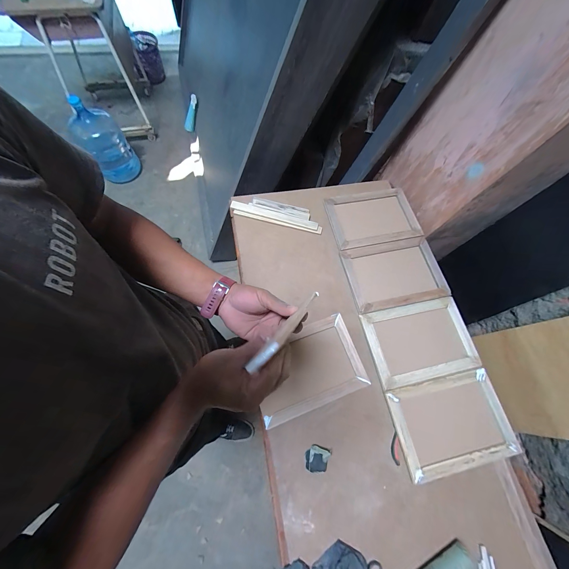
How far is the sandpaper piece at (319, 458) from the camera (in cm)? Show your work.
Opposite edges: (316, 444), (316, 473)
True size ≈ 6.9 cm
Size in the image = 473 − 444 = 29 px
Focal length ≈ 250 px
Depth = focal length × true size ÷ size in the image = 250 × 6.9 ÷ 29 = 59.5 cm
